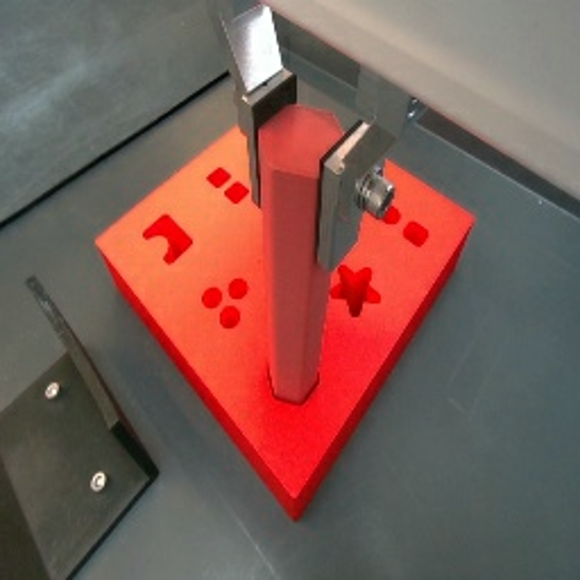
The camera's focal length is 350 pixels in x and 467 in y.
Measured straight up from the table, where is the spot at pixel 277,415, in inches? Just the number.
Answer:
1.9
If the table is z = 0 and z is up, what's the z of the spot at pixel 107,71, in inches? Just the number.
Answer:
1.9
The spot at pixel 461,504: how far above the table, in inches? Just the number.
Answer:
0.0
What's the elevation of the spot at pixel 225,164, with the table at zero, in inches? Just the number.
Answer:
1.9
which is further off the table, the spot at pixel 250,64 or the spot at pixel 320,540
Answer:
spot at pixel 250,64
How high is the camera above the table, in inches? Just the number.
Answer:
10.3
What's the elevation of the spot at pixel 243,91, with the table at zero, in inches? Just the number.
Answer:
7.6
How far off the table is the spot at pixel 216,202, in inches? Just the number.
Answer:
1.9
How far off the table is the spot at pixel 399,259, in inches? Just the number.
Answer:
1.9
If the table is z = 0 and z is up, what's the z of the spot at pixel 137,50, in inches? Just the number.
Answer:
2.0
